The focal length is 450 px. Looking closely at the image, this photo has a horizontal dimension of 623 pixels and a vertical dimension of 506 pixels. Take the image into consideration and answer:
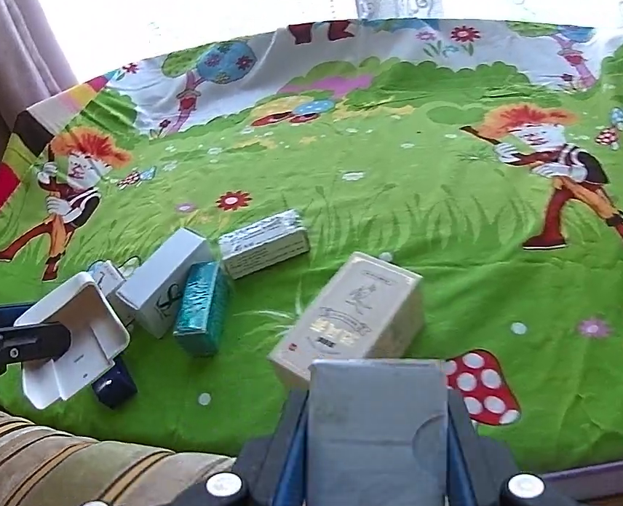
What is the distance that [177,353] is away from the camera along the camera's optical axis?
13.41 inches

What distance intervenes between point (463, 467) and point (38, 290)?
0.51 m

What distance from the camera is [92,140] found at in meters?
0.61

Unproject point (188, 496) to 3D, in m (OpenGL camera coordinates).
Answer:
(-0.025, -0.045, -0.074)

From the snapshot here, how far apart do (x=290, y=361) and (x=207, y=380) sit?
3.87 inches

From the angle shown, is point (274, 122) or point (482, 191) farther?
point (274, 122)

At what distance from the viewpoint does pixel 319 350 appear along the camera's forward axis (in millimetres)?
253

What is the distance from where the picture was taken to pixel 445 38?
60.6cm

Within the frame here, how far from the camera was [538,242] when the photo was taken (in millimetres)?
331

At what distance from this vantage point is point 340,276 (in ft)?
0.95

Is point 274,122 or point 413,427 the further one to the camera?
point 274,122

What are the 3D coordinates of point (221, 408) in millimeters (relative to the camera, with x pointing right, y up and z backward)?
(-66, -108, -298)

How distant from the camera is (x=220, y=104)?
66.9cm

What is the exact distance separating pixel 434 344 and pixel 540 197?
184 millimetres

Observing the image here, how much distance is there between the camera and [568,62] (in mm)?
521

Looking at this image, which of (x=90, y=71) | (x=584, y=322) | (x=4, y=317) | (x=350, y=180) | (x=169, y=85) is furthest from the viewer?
(x=90, y=71)

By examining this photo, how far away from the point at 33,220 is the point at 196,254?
1.041ft

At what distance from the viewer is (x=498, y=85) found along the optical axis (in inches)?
21.14

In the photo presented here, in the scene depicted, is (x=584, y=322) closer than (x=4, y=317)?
No

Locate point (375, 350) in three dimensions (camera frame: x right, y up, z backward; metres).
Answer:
(0.036, -0.056, -0.251)

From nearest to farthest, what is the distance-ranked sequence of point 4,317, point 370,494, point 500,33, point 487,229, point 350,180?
point 370,494 < point 4,317 < point 487,229 < point 350,180 < point 500,33

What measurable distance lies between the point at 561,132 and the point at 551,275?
0.23 meters

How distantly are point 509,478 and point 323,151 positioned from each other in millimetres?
455
